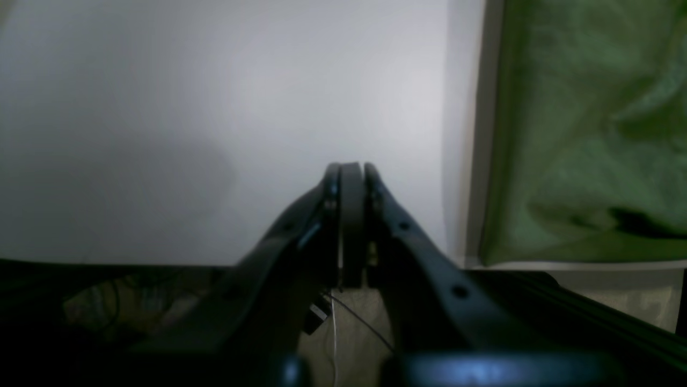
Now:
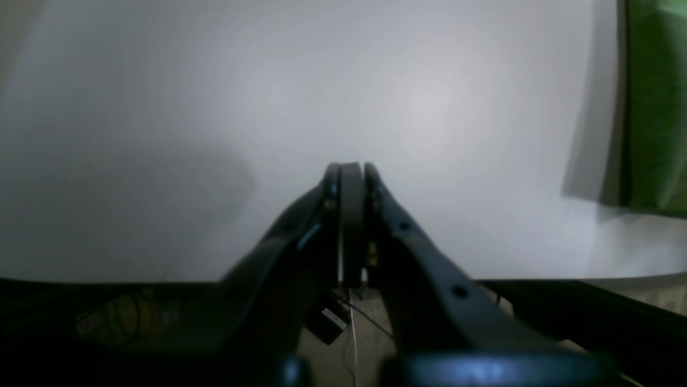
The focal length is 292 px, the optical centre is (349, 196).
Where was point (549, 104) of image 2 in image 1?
[450, 105]
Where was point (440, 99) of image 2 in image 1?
[347, 99]
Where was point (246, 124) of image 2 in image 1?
[164, 118]
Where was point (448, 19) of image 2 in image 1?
[358, 21]
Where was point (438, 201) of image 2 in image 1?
hidden
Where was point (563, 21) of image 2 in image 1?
[468, 25]
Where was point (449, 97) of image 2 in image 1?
[355, 96]
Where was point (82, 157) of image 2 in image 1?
[15, 147]
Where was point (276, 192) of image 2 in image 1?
[190, 182]
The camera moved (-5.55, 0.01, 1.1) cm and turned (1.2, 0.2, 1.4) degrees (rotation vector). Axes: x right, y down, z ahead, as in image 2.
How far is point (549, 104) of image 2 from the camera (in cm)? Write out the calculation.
Same point in image 1: (450, 105)
Lens distortion: small
Without the rotation = (450, 105) rotated by (-1.2, -0.2, -1.4) degrees = (446, 109)
Disparity in x = 446 - 549 = -103 px
Pixels from centre = 446 - 349 = 97 px
Depth = (focal length * move right - pixels from centre * move ahead) / disparity = (292 * (-5.55) - 97 * 1.1) / (-103) = (-1620.6 - 106.7) / (-103) = -1727.3 / (-103) = 16.8 cm
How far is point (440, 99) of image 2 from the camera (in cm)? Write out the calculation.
Same point in image 1: (347, 99)
Lens distortion: small
Without the rotation = (347, 99) rotated by (-1.2, -0.2, -1.4) degrees = (344, 106)
Disparity in x = 344 - 440 = -96 px
Pixels from centre = 344 - 349 = -5 px
Depth = (focal length * move right - pixels from centre * move ahead) / disparity = (292 * (-5.55) - (-5) * 1.1) / (-96) = (-1620.6 - (-5.5)) / (-96) = -1615.1 / (-96) = 16.8 cm
